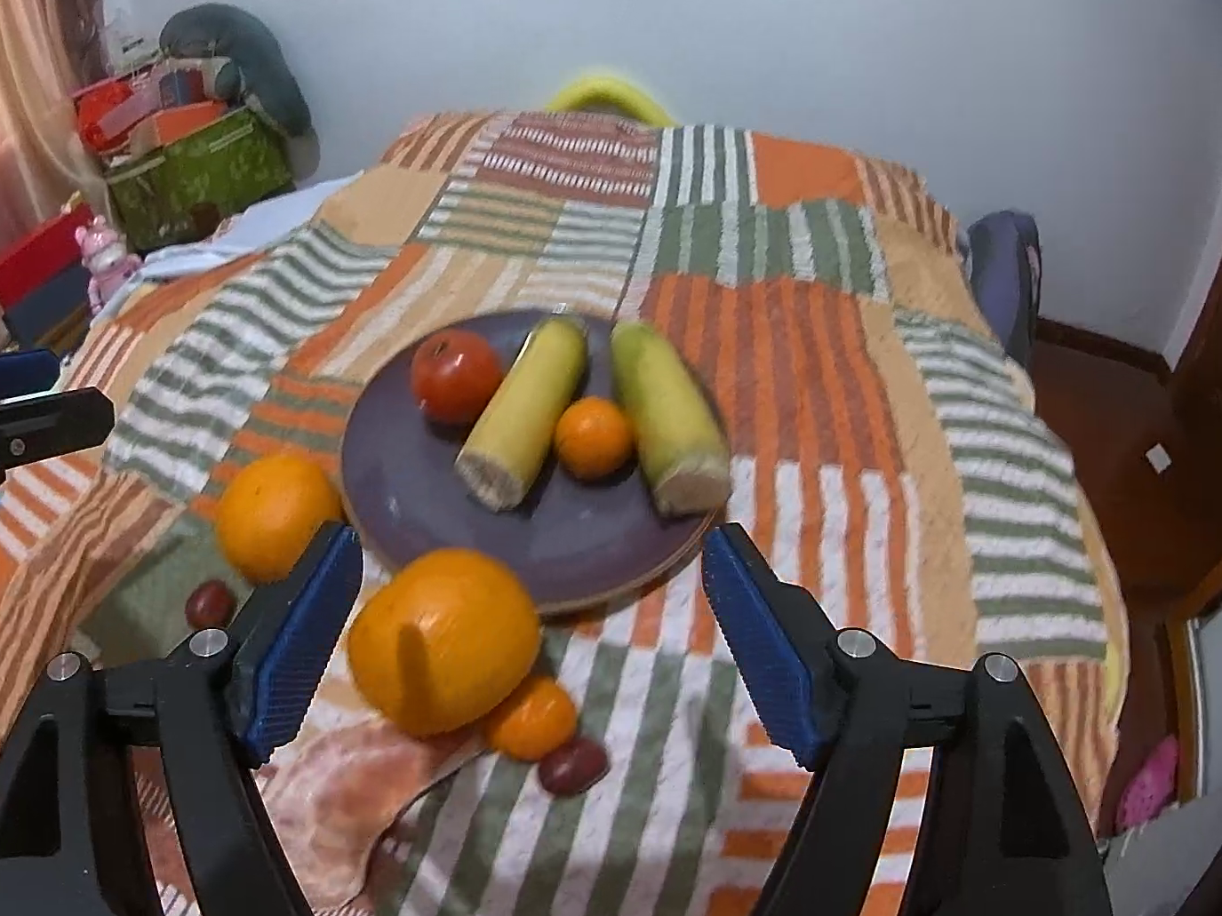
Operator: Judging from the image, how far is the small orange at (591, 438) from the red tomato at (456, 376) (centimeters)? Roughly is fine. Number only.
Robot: 7
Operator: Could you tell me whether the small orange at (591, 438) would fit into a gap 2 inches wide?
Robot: yes
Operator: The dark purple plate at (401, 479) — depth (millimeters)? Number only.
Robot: 267
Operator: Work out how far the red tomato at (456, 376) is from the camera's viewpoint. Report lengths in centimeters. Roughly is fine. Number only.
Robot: 27
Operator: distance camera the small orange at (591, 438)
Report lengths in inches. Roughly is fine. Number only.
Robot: 10
